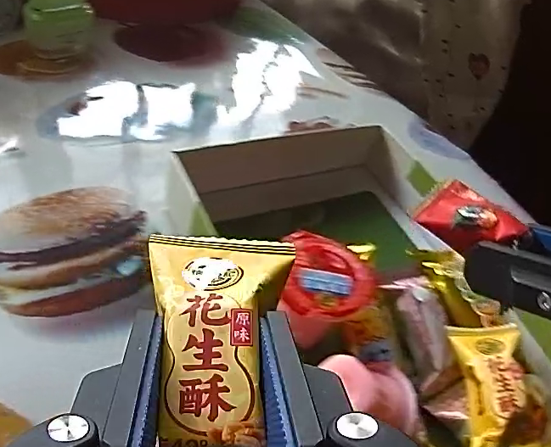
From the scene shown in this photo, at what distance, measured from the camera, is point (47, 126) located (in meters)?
0.316

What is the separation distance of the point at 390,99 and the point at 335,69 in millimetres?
57

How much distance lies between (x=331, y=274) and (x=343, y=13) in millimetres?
571

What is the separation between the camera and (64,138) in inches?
12.26

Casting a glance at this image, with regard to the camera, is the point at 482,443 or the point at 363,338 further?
the point at 363,338

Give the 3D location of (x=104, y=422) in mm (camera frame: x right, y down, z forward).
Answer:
(-27, 34, 79)

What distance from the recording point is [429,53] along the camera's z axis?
27.31 inches

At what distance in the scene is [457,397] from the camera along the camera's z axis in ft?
0.741

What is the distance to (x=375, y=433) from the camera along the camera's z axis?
8.1cm

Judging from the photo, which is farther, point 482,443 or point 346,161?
point 346,161

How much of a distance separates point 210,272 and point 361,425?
59mm

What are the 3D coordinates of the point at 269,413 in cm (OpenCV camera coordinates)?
(0.0, 3.7, 9.7)

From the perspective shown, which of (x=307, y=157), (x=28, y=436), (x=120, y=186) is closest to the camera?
(x=28, y=436)

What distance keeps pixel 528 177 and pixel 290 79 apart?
75.6 centimetres

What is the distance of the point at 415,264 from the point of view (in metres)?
0.288

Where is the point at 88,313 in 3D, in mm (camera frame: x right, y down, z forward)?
(-86, 43, 230)

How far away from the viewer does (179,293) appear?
0.120 metres

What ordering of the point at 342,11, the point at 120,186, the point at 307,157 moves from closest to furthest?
the point at 120,186 < the point at 307,157 < the point at 342,11

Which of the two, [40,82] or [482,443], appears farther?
[40,82]

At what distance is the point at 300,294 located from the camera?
21.3 centimetres

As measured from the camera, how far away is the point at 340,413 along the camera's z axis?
0.286ft

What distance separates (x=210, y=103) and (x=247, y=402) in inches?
11.84

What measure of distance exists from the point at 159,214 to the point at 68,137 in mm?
88
